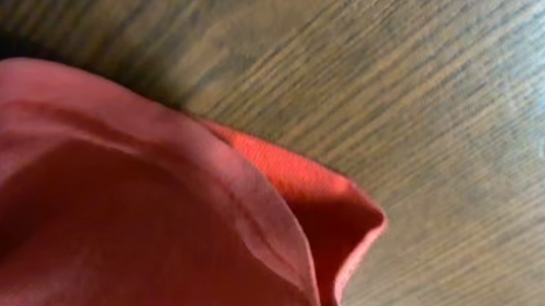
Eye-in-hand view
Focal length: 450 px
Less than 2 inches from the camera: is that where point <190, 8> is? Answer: No
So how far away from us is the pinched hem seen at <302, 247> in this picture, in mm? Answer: Its depth is about 105 millimetres.
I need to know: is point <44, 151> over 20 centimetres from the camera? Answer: No
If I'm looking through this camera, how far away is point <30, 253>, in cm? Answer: Somewhere near 11.8 centimetres.
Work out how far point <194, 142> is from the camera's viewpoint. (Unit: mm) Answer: The depth is 101 millimetres.
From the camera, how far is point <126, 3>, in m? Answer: Around 0.091 metres.
